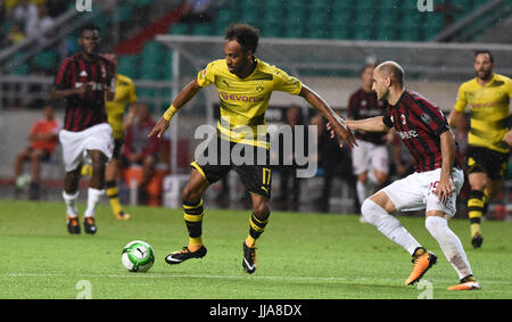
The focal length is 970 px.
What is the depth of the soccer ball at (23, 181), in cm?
1878.1
